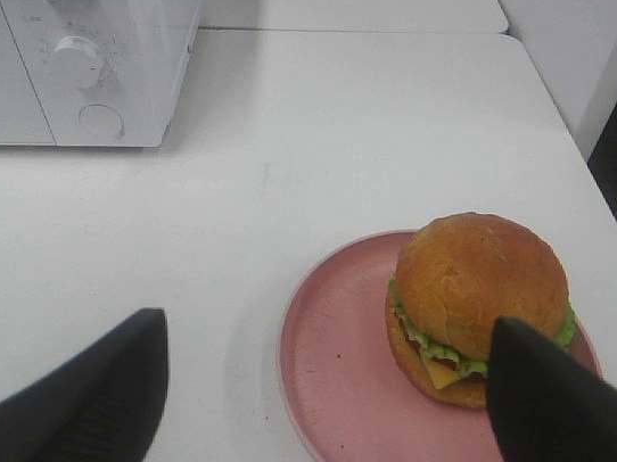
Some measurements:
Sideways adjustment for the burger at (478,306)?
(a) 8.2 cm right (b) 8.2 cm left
a
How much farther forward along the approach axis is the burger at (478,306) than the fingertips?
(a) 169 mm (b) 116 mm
a
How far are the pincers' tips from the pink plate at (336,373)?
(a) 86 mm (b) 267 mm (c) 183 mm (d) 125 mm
b
